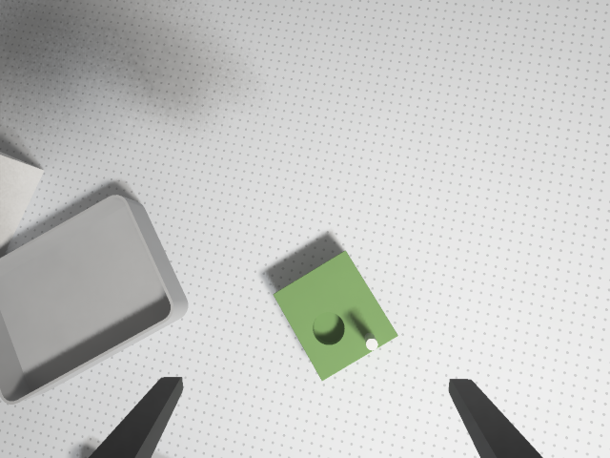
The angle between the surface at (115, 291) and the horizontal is 0 deg.
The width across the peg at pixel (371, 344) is 0.9 cm.
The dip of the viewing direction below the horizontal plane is 80 deg.
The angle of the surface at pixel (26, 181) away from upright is 0 deg.
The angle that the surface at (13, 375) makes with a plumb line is 0 deg.
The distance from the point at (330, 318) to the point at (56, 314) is 29.0 cm.
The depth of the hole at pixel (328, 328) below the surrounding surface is 1.4 cm.
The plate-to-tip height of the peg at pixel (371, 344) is 3.2 cm.
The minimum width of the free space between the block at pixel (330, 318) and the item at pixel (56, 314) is 9.5 cm.
